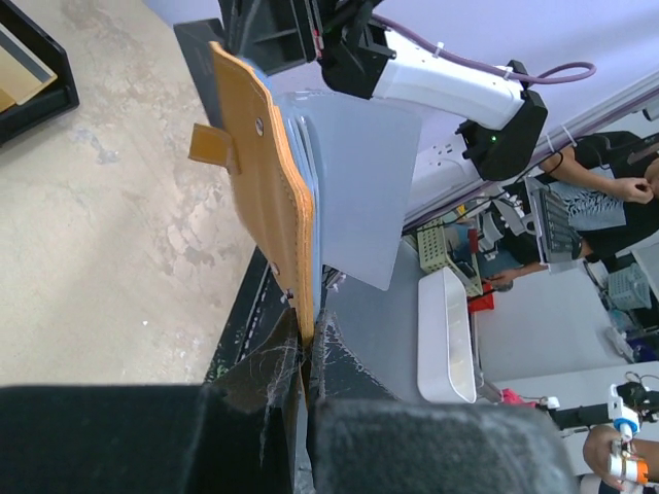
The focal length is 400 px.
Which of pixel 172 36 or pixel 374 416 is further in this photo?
pixel 172 36

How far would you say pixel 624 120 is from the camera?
2.484 ft

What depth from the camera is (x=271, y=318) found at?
24.43 inches

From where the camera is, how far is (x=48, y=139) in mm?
476

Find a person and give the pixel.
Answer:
[608,196]

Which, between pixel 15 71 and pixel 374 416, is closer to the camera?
pixel 374 416

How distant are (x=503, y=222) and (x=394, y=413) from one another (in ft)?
5.403

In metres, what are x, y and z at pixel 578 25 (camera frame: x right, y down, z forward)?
(0.419, -0.388, 0.682)

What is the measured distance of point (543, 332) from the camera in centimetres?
273.7

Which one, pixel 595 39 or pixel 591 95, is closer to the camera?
pixel 595 39

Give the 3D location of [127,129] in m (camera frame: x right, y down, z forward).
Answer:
(-0.297, -0.174, 0.568)

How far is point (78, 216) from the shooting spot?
1.523ft

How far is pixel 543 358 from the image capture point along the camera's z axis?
2.609 meters

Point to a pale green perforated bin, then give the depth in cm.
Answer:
[435,247], 108.0 cm

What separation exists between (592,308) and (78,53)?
9.916 ft

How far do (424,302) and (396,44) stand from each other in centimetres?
67.8

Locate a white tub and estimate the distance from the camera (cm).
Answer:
(445,329), 86.9 cm

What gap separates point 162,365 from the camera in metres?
0.464

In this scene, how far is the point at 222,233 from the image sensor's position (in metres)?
0.623

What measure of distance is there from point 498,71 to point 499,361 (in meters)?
2.714
